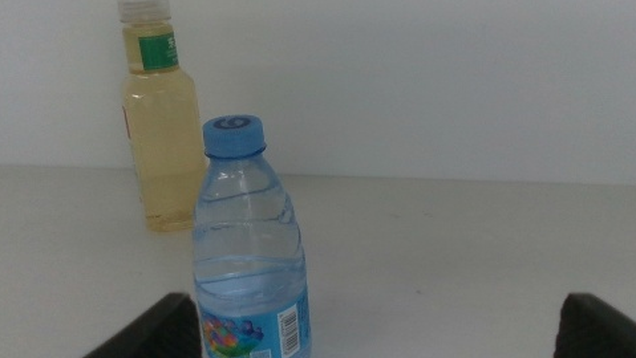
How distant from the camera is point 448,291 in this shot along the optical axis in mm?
451

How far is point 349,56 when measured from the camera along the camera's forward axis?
609 mm

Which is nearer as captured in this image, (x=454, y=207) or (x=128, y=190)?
(x=454, y=207)

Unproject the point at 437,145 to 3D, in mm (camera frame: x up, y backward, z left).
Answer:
(36, -630, -126)

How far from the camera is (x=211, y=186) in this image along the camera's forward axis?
1.043 ft

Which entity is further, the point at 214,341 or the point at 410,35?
the point at 410,35

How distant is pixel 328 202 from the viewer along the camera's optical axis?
60.1 cm

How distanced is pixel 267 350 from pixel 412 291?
0.150m

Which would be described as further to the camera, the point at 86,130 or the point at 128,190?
the point at 86,130

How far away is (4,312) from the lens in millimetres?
455

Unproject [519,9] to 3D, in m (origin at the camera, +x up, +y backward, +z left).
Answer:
(0.160, -0.558, -0.190)

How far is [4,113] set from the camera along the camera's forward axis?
2.376ft

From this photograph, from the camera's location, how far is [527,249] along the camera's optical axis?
1.644 feet

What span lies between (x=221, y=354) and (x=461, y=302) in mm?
185

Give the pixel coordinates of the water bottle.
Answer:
(251,259)

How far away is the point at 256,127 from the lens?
309 mm

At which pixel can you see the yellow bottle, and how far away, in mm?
(159, 113), 514 mm

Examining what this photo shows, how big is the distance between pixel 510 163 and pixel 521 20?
0.148 metres

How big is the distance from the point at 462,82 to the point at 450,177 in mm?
105
